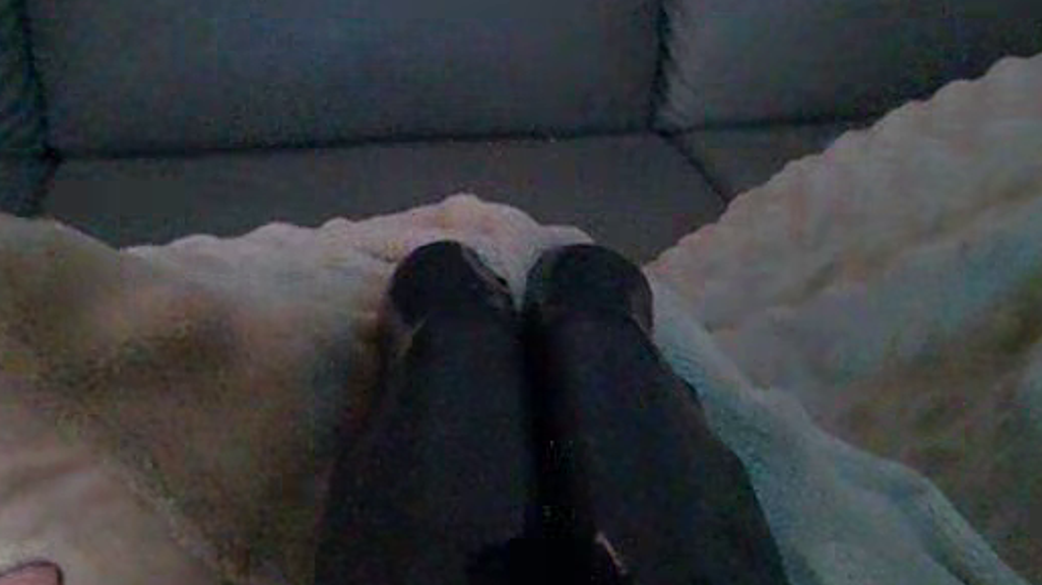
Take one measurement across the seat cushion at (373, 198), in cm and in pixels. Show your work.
Actual size ≈ 49.9 cm
Edges: (47, 198), (720, 198)
Size in the image = 720 - 47 = 673 px
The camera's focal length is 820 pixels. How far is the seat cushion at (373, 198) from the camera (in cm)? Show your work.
Distance = focal length × actual size / size in the image = 820 × 49.9 / 673 = 60.8 cm
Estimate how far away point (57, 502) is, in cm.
7.4
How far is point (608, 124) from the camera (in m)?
0.71
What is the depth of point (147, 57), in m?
0.61
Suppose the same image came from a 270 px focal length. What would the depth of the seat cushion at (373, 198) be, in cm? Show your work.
Distance = focal length × actual size / size in the image = 270 × 49.9 / 673 = 20.0 cm
